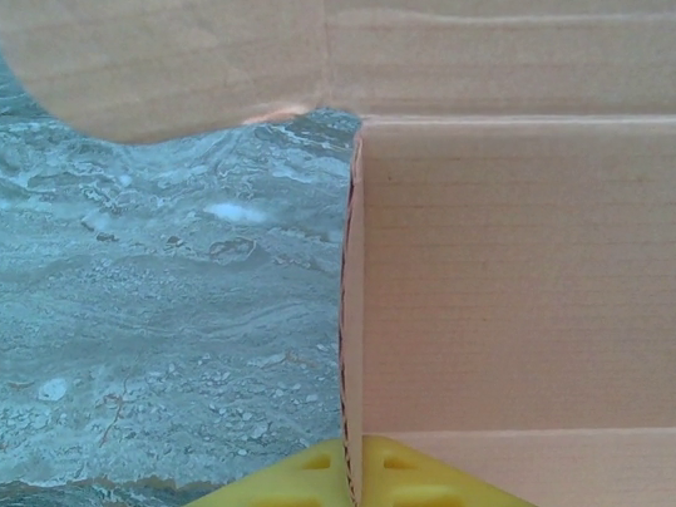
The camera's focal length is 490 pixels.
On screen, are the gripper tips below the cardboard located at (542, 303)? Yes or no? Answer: Yes.
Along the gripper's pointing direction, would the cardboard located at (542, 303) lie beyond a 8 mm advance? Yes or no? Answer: Yes.
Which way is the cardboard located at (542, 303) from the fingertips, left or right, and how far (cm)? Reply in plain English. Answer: With respect to the gripper tips, the lateral displacement of the cardboard located at (542, 303) is 3.8 cm right.
